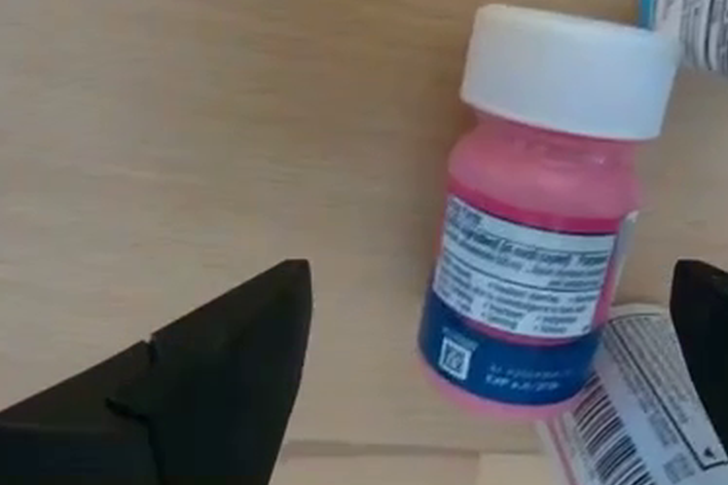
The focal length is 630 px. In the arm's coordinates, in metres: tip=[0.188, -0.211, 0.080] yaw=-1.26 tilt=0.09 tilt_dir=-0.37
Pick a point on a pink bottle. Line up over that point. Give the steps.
Pink bottle: pixel (540, 254)
Spot straight below the gripper: (493, 262)
Offset right in the picture ≈ 0.008 m
Offset up in the picture ≈ 0.003 m
Picture right, in the arm's axes = (cos(yaw), sin(yaw)) = (cos(-1.26), sin(-1.26)) = (0.306, -0.952)
Picture up, in the arm's axes = (-sin(yaw), cos(yaw)) = (0.952, 0.306)
Move = offset right · picture right + offset up · picture up = 0.008 · (0.306, -0.952) + 0.003 · (0.952, 0.306) = (0.005, -0.007) m
Target = tip + move = (0.188, -0.211) + (0.005, -0.007) = (0.193, -0.218) m
Distance to move = √(0.005² + (-0.007)²) = 0.009 m
Already lined up (within 0.02 m)? 0.009 < 0.02, so yes
